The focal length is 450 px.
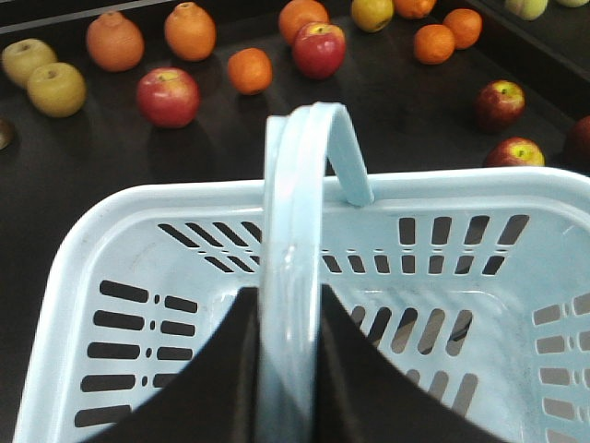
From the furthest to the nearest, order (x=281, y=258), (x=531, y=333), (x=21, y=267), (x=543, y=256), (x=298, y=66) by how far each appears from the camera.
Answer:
(x=298, y=66), (x=21, y=267), (x=531, y=333), (x=543, y=256), (x=281, y=258)

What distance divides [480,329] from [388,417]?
26.1 centimetres

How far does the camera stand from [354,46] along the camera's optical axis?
35.84 inches

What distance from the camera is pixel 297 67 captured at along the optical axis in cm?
85.2

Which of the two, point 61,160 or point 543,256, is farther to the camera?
point 61,160

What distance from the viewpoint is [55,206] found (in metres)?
0.62

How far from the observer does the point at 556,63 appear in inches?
30.63

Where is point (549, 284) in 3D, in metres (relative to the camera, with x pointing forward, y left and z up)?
(0.249, -0.142, -0.044)

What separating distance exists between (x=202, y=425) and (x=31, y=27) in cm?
89.5

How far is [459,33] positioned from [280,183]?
2.861 ft

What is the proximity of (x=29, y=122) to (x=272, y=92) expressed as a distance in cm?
39.4

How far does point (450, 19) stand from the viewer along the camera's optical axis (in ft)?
2.86

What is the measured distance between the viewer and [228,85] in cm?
81.0

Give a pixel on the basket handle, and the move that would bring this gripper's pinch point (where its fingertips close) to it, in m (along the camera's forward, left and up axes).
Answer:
(293, 185), offset (-0.009, -0.002, 0.034)

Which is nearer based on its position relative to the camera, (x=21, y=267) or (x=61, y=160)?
(x=21, y=267)

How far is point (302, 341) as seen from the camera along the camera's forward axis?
100 mm

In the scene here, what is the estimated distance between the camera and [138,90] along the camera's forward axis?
68.2 centimetres

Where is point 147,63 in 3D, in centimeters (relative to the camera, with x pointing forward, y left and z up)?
(84.2, 25.5, 25.5)
